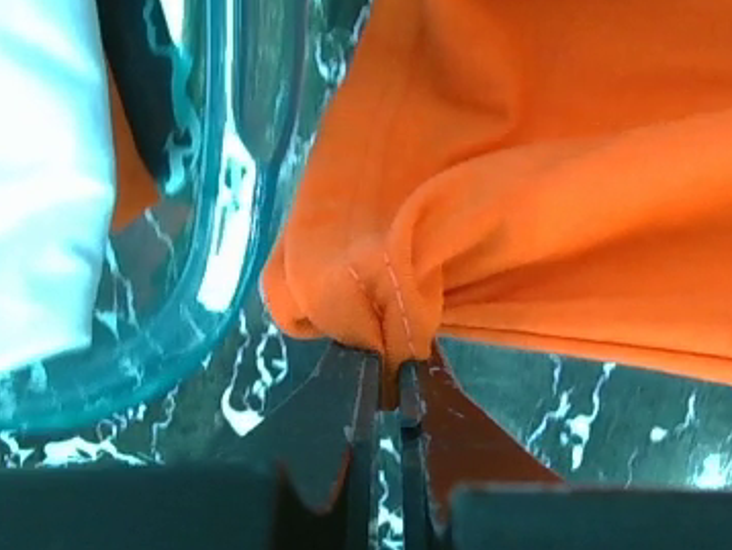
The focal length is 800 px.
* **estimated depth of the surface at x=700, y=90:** 7.9 in
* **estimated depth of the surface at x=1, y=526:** 1.3 in
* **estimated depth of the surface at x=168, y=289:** 11.5 in
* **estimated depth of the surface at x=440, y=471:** 3.1 in
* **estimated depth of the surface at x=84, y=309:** 8.6 in
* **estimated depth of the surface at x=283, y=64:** 9.5 in
